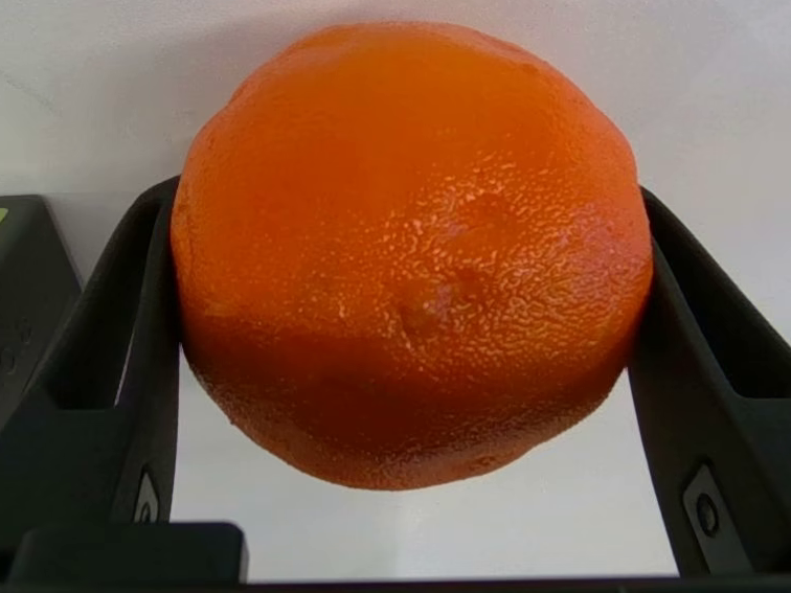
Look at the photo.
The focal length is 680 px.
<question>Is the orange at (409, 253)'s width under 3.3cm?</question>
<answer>No</answer>
